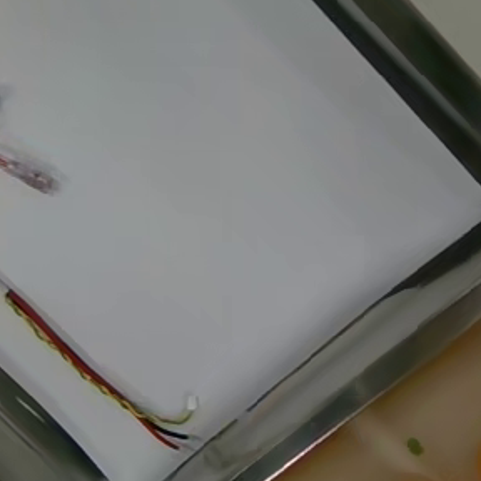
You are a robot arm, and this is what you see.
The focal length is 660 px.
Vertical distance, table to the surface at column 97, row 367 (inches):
0
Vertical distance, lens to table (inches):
9
